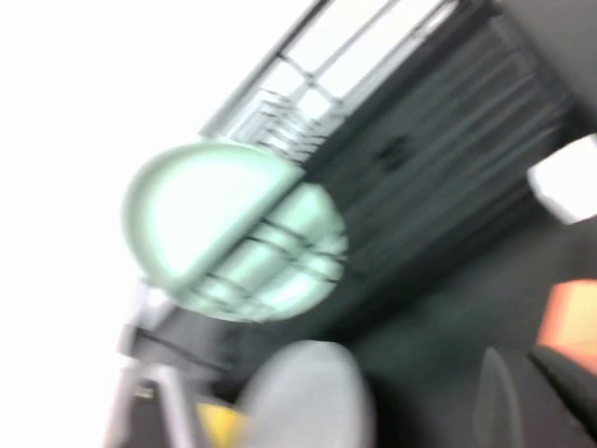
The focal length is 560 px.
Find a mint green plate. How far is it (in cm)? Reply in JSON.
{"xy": [191, 201], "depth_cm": 45.6}
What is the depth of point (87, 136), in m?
0.683
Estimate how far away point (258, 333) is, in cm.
57.8
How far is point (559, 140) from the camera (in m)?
0.393
